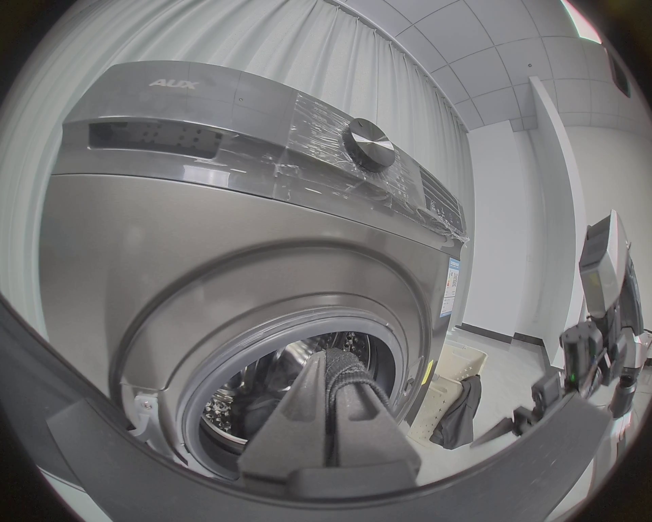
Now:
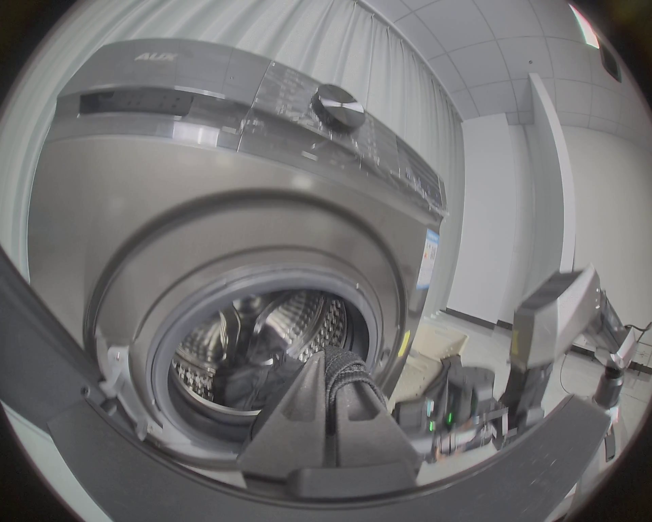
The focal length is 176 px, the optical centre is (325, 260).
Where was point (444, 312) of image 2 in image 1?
[460, 327]
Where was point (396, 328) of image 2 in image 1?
[420, 358]
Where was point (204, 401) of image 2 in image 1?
[227, 435]
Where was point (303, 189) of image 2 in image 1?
[338, 235]
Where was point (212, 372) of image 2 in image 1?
[230, 400]
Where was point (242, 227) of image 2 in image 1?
[278, 277]
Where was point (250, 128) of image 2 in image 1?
[284, 172]
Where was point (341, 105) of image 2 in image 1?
[372, 142]
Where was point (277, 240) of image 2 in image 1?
[312, 287]
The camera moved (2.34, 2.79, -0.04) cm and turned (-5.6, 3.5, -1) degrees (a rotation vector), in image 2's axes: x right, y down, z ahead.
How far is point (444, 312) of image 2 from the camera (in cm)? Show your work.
Match in image 1: (460, 327)
Lens distortion: too large to triangulate
Depth ~ 213.2 cm
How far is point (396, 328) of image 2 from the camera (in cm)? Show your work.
Match in image 1: (420, 358)
Lens distortion: too large to triangulate
Depth ~ 30.5 cm
